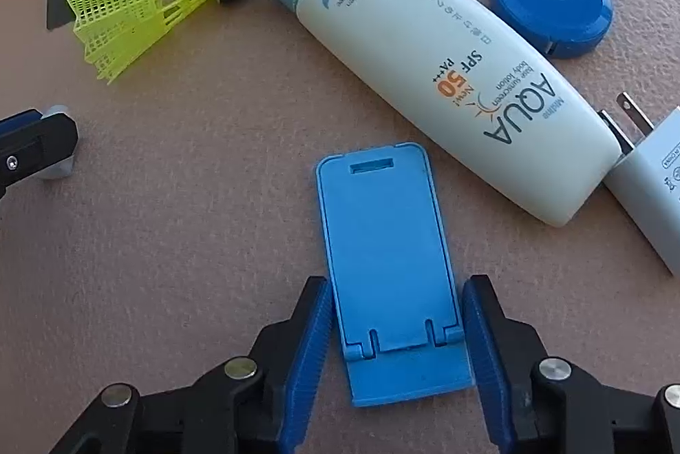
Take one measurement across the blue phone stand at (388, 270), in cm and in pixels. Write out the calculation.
Real span ≈ 7.7 cm
Edge pixels: (365, 150), (414, 399)
Span in the image = √((414 - 365)² + (399 - 150)²) = 254 px
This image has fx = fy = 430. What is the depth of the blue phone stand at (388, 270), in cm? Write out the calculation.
Depth = focal length × real span / span in the image = 430 × 7.7 / 254 = 13.0 cm
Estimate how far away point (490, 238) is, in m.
0.130
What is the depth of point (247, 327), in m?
0.124
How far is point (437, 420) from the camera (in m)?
0.114
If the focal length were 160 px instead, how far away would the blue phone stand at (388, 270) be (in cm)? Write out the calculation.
Depth = focal length × real span / span in the image = 160 × 7.7 / 254 = 4.9 cm
